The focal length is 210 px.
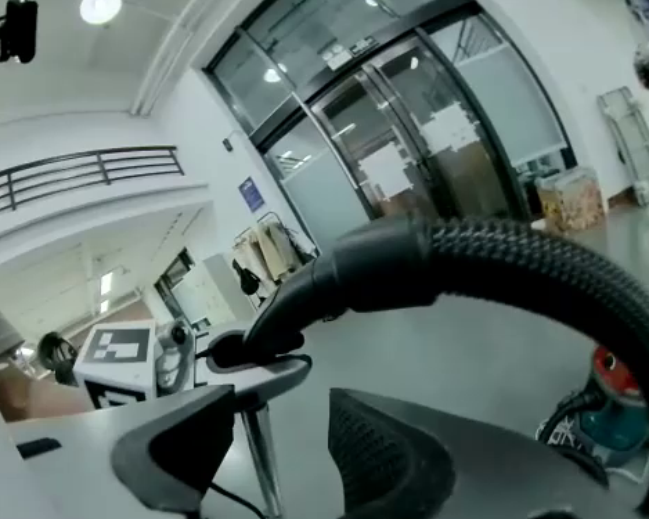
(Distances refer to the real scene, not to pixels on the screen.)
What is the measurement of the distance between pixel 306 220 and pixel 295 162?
0.856 metres

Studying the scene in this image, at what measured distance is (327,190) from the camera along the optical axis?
2.890 meters

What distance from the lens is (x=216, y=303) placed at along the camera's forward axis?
337.4 centimetres

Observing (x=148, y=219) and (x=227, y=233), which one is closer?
(x=148, y=219)

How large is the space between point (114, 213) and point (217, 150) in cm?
178.7

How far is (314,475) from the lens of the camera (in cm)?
73.9

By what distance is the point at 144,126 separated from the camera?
268.4 centimetres

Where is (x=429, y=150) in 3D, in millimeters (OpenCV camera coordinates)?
(1232, -1251, 2287)

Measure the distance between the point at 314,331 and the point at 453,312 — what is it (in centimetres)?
156.7

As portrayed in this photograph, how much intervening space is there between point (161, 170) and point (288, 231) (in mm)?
2434

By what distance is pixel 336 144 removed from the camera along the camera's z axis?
8.609 ft

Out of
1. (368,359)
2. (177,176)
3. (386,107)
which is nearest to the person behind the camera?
(368,359)

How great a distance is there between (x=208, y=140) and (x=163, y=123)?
1.413m

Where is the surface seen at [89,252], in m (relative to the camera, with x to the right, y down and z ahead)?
(-3.345, -0.232, 1.887)

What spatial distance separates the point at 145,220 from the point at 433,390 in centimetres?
362.2

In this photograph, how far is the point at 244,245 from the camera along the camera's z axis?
2.835m

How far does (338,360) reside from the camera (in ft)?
5.648

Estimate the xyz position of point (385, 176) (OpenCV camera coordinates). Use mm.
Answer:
(762, -1015, 2571)

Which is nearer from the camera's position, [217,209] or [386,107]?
[386,107]

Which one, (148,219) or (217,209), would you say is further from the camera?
(217,209)

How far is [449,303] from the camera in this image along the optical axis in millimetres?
1772

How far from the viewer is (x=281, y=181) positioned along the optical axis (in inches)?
120.74

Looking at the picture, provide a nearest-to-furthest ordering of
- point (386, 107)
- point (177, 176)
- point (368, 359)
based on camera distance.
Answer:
point (368, 359)
point (386, 107)
point (177, 176)
